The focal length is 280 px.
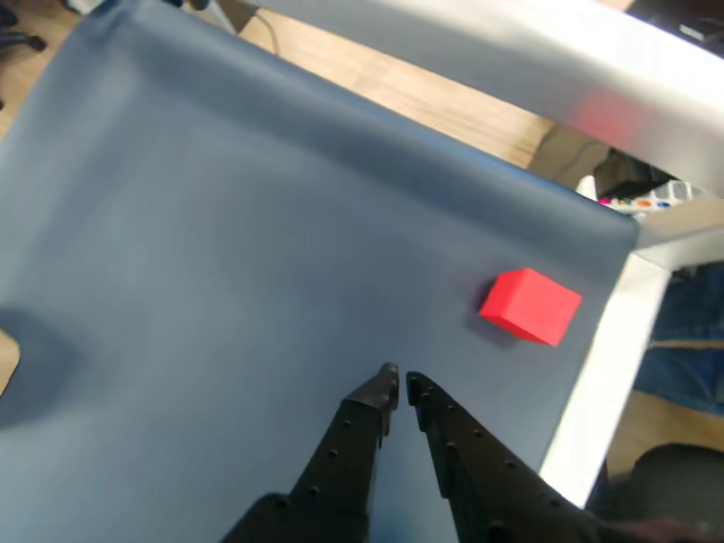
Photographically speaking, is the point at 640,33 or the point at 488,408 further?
the point at 488,408

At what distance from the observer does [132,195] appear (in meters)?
0.201

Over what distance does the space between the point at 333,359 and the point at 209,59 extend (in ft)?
0.721

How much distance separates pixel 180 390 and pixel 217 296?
0.072 metres

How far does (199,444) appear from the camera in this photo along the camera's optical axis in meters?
0.199

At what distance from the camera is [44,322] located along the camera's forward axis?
204 millimetres

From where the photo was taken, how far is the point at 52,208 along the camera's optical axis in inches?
8.09

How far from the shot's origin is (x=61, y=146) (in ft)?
0.659

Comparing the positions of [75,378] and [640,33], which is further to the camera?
[75,378]

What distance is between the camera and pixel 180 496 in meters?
0.202

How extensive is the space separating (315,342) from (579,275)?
0.586 ft

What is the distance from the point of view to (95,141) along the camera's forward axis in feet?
0.655

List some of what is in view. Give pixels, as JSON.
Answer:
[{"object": "metal rail", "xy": [600, 373]}]

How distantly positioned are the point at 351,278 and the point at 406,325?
49 millimetres

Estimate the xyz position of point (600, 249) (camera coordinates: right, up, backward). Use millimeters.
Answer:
(158, 14, -179)

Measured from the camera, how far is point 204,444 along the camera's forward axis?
19.8 cm

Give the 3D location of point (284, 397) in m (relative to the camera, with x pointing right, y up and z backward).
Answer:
(-0.048, -0.087, -0.193)
